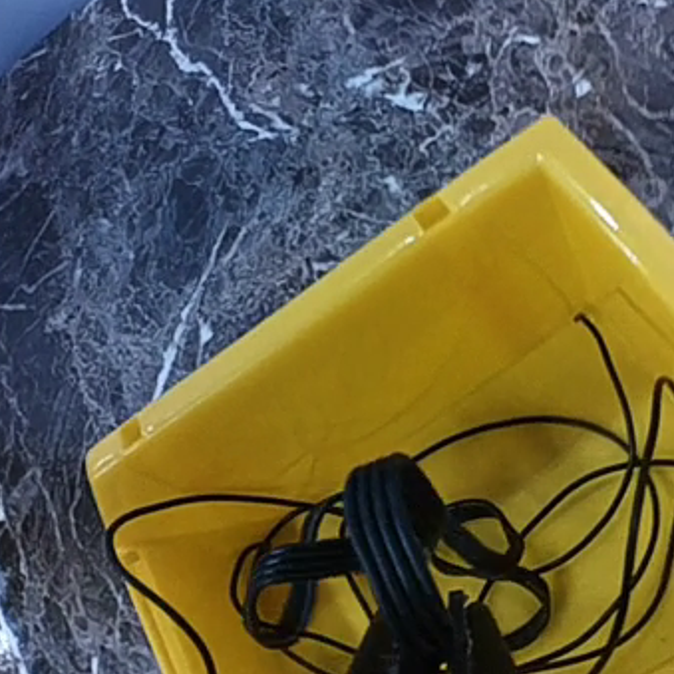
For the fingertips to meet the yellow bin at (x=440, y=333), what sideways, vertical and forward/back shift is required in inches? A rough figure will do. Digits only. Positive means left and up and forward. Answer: [0, 0, 3]
